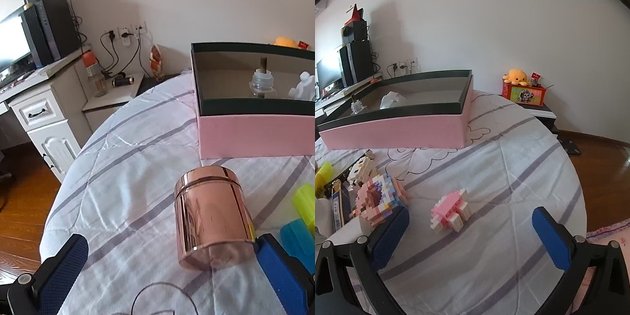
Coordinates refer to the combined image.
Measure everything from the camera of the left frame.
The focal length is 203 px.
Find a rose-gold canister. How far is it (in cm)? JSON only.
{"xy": [211, 217], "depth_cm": 10.0}
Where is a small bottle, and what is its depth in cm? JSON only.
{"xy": [262, 84], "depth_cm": 17.3}
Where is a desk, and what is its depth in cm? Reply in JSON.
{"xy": [20, 105], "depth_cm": 72.9}
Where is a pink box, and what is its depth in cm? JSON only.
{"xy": [296, 132], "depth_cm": 14.9}
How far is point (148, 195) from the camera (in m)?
0.159
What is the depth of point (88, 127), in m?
1.030
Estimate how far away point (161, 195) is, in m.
0.157
